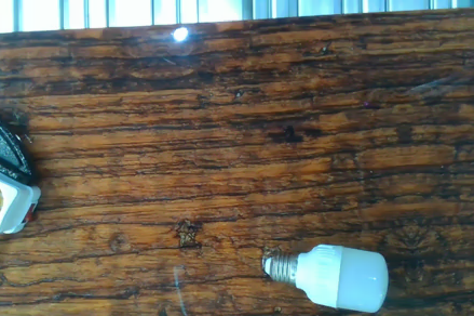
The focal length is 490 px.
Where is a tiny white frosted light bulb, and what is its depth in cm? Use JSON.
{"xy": [339, 274], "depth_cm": 37.5}
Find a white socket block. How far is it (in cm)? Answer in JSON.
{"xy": [19, 195], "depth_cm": 38.3}
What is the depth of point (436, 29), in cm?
42.9
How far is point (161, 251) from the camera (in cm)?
42.5
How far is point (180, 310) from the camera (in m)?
0.425
